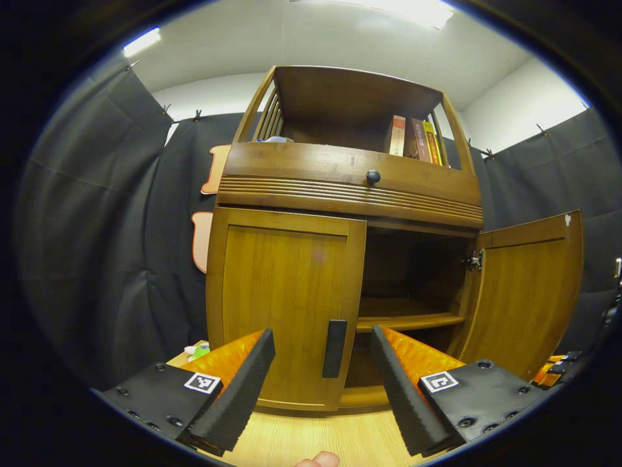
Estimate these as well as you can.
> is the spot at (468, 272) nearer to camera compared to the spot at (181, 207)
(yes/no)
Yes.
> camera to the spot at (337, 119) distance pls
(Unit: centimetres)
About 74 centimeters.
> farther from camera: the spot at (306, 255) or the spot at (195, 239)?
The spot at (195, 239).
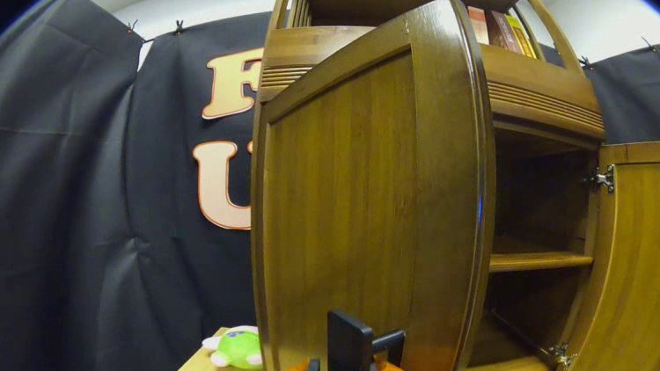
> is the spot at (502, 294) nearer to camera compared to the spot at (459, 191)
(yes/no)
No.
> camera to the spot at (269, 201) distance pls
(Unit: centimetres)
About 33 centimeters.
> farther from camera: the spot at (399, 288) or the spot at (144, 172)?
The spot at (144, 172).
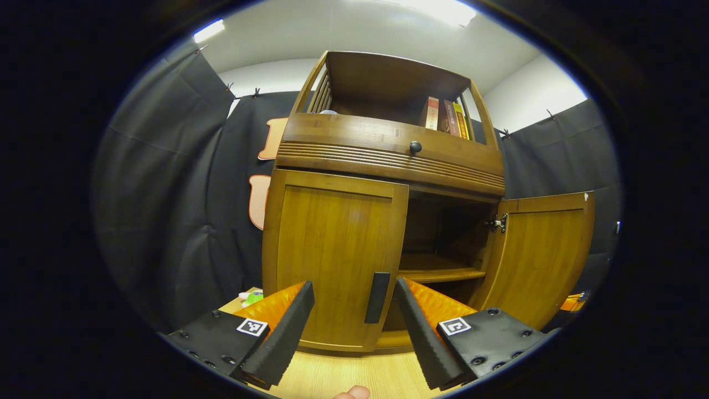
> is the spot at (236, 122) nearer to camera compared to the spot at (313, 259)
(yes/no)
No.
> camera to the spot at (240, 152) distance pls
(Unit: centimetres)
About 84 centimeters.
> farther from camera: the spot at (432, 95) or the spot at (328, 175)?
The spot at (432, 95).
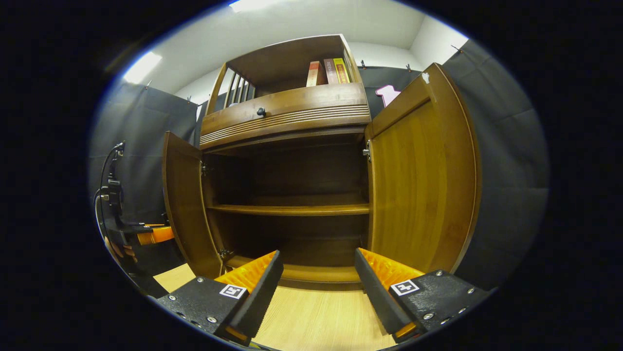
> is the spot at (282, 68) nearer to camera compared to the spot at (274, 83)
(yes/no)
Yes.
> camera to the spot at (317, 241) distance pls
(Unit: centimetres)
About 80 centimeters.
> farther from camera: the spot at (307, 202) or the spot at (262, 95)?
The spot at (262, 95).
